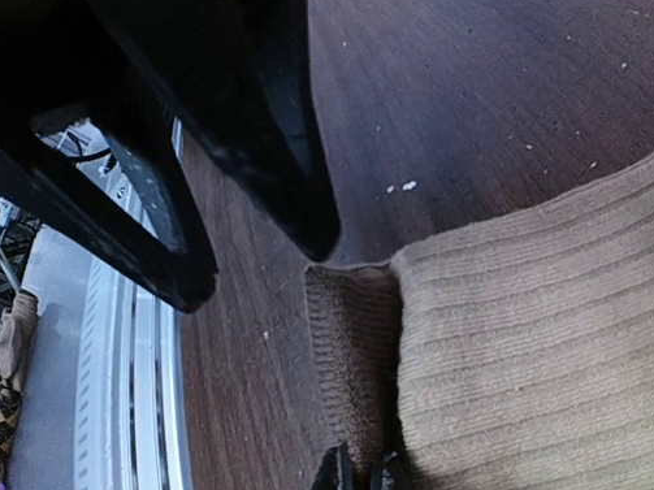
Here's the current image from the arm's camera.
Query: Give me the direct distance from the spot at <215, 133> to the spot at <648, 347>. In centimetres, please.
Result: approximately 8.6 centimeters
Query: Of the spot at <128, 105> and the spot at <626, 424>, which one is farther from the camera?
Result: the spot at <128, 105>
Query: Check whether the distance from the camera to the spot at <648, 347> is below 3 centimeters. (Y/N)
Result: N
Query: The spot at <327, 141> is how far from the camera in centimetres?
Result: approximately 16.5 centimeters
